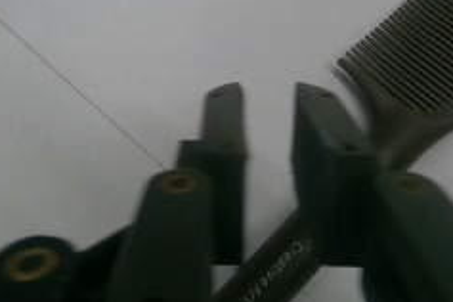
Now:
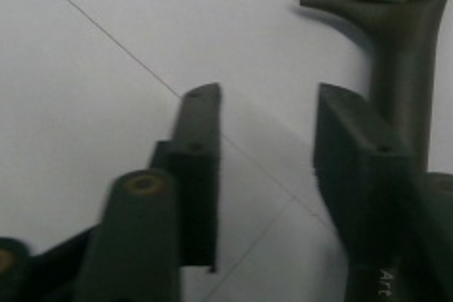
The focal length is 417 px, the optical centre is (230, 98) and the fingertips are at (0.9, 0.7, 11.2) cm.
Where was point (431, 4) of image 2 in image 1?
[436, 124]
